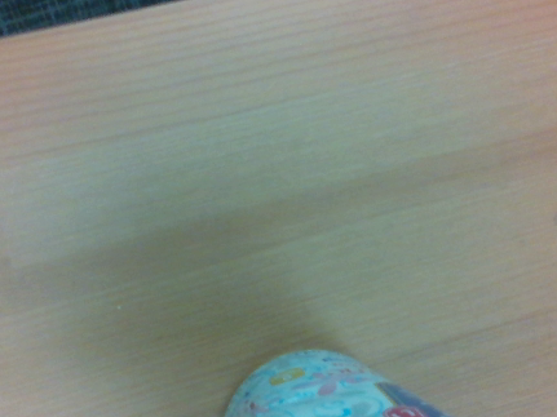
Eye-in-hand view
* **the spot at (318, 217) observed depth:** 0.232 m
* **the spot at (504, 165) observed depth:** 0.240 m
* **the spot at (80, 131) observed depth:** 0.223 m
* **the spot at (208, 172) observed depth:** 0.228 m
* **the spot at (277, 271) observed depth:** 0.230 m
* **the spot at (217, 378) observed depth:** 0.226 m
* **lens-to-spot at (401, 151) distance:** 0.236 m
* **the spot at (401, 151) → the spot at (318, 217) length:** 0.032 m
